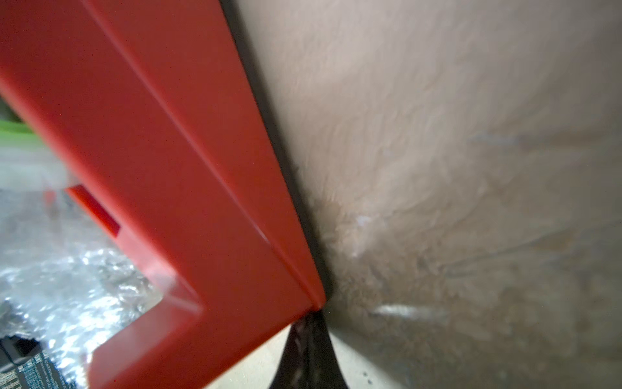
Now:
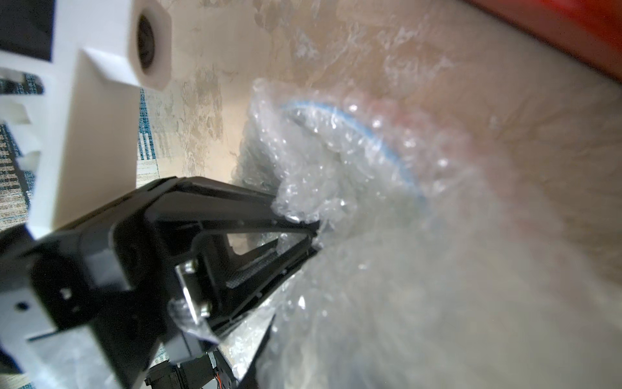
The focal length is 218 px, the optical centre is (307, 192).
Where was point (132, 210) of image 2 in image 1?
moved
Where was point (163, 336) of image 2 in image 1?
moved
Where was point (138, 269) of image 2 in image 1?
moved
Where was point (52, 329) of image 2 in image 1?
out of view
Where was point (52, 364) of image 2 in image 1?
out of view
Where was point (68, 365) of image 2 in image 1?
out of view
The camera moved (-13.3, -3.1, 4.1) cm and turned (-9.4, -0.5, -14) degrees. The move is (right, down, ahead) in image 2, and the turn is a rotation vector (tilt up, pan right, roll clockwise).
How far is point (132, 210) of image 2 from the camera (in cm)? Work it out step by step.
Same point in image 1: it moved, so can't triangulate
Depth by eye: about 7.9 cm
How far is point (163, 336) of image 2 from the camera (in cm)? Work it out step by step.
Same point in image 1: it moved, so can't triangulate
Depth by eye: about 9.5 cm
